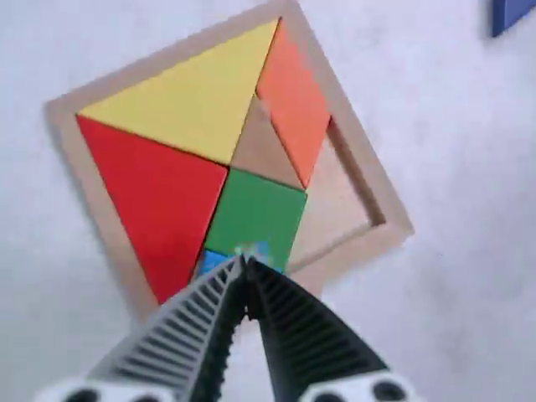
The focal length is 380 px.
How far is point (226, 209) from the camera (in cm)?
15.5
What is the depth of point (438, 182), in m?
0.166
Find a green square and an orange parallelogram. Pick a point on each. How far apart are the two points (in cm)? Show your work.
Green square: pixel (255, 214), depth ≈ 15.5 cm
Orange parallelogram: pixel (293, 96), depth ≈ 16.1 cm
Gap in the image plane ≈ 5.2 cm
Depth gap = 16.1 − 15.5 = 0.6 cm
Straight-line distance = √(gap in the image plane² + depth gap²) = √(5.2² + 0.6²) = 5.2 cm
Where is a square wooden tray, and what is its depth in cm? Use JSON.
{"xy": [394, 226], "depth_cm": 15.9}
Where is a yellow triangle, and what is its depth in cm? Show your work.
Position in the image: (188, 101)
Edges: (175, 64), (221, 162)
Size in pixels = √((221 − 175)² + (162 − 64)²) = 108 px
Actual size ≈ 4.5 cm
Depth = focal length × actual size / size in pixels = 380 × 4.5 / 108 = 15.8 cm
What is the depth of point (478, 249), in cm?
16.5
